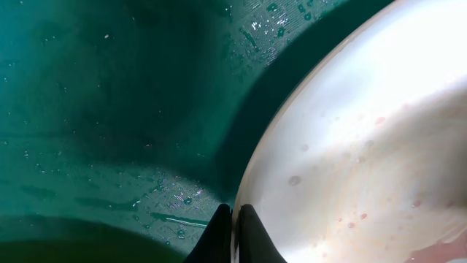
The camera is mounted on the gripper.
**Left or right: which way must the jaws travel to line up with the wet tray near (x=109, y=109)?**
left

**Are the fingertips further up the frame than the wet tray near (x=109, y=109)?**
no

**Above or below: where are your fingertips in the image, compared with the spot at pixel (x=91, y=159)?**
below

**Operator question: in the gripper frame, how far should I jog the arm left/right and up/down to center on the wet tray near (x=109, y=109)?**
4.3 centimeters left, 4.3 centimeters up

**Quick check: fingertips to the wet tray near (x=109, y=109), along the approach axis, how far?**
0.7 centimeters

